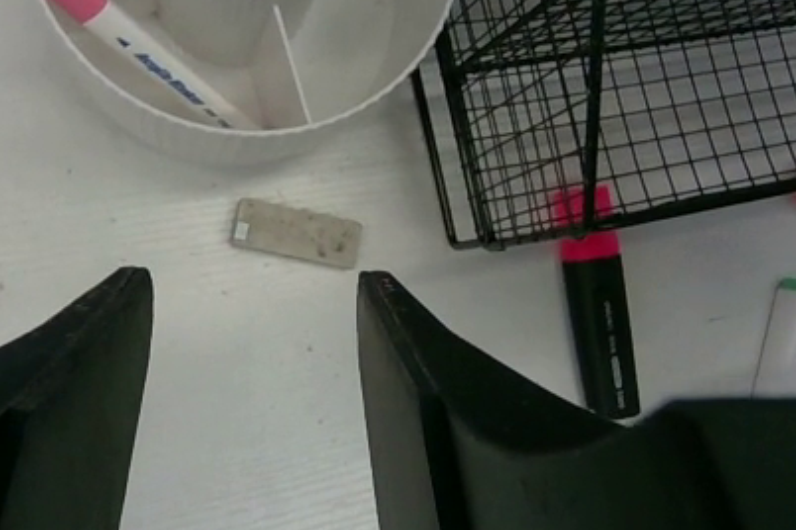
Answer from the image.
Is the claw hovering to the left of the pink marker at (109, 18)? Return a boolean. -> False
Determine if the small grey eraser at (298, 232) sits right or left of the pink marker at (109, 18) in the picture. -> right
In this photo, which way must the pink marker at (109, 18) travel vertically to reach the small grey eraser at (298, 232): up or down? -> down
